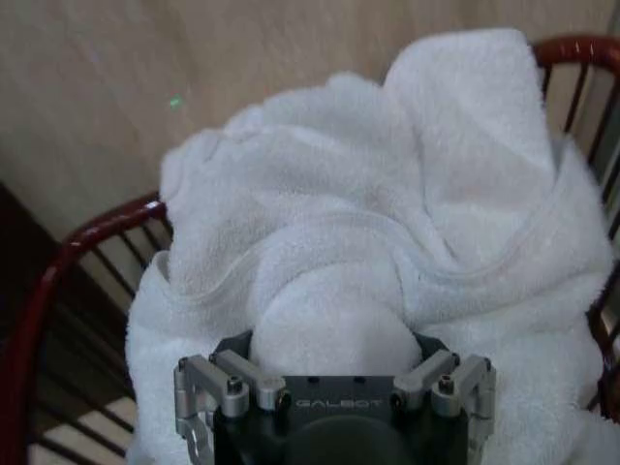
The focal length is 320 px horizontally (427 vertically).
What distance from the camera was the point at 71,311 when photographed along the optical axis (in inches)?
10.67

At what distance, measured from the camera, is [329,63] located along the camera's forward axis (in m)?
0.256

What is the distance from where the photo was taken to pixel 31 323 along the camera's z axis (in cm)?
19.6

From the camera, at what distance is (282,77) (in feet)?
0.846

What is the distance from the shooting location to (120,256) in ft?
0.906

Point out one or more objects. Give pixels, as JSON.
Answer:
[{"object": "towel", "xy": [387, 194]}]
